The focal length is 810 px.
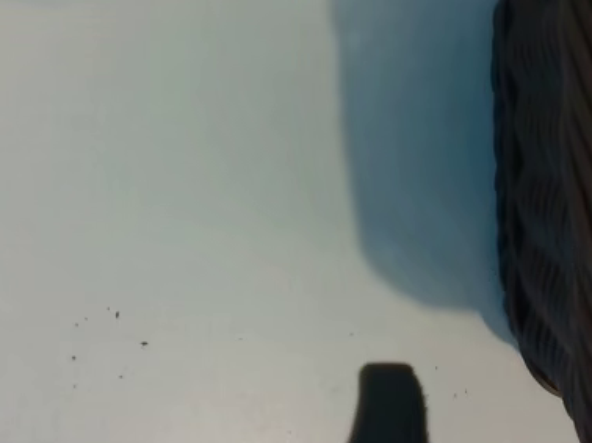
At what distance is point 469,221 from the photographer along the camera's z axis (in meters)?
0.307

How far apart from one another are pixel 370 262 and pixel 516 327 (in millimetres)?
57

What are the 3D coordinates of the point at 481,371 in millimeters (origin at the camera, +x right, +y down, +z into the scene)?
(72, 58, 321)

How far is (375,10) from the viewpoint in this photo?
285 mm

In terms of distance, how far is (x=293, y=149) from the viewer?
289 mm

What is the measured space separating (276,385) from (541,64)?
0.486ft

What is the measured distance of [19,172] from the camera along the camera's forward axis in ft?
0.897

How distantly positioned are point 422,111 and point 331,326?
0.282 feet

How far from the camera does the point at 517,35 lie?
0.862 ft

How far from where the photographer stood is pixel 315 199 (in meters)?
0.294

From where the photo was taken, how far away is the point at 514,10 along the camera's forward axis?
26.3cm

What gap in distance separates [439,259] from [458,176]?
3.2 cm

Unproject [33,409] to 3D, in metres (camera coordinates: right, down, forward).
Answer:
(-0.091, 0.065, 0.290)

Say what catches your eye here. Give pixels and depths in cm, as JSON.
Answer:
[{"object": "basket wall", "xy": [583, 183], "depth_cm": 19.2}]

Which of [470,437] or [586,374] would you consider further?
[470,437]

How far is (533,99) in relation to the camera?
251 millimetres
